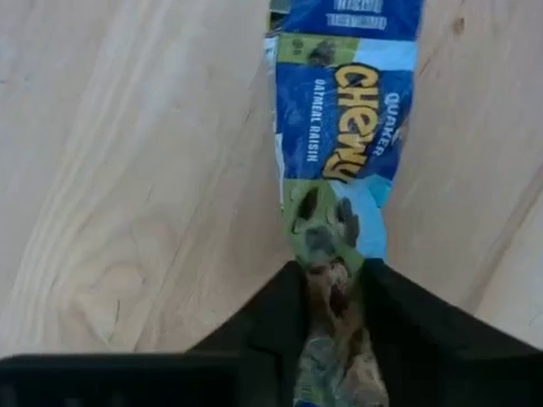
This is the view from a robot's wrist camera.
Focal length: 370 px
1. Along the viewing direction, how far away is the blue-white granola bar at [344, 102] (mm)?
86mm.
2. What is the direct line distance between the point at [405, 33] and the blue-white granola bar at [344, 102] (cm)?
2.1cm.
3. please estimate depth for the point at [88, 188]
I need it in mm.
127mm.
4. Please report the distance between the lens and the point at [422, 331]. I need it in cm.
6.5cm.
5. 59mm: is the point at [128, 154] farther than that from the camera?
Yes.
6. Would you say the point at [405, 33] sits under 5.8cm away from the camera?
No.
